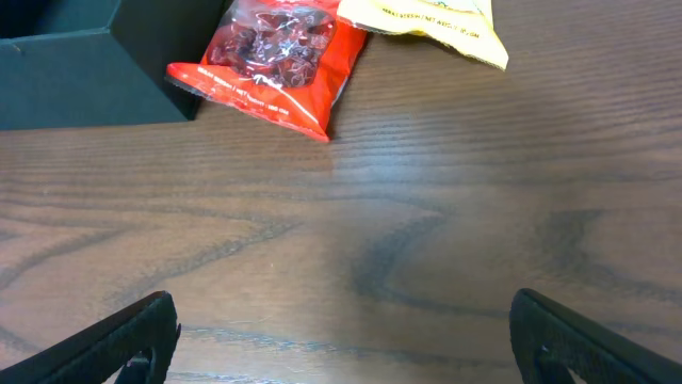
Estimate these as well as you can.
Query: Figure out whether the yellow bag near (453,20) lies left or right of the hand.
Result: That's right.
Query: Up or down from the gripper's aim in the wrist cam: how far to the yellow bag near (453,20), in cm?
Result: Nudge it 7.8 cm up.
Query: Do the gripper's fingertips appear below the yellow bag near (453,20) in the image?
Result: Yes.
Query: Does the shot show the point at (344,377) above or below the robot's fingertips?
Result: The point at (344,377) appears below the robot's fingertips in the shot.
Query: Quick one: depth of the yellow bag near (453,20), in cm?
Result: Depth: 20.9 cm.
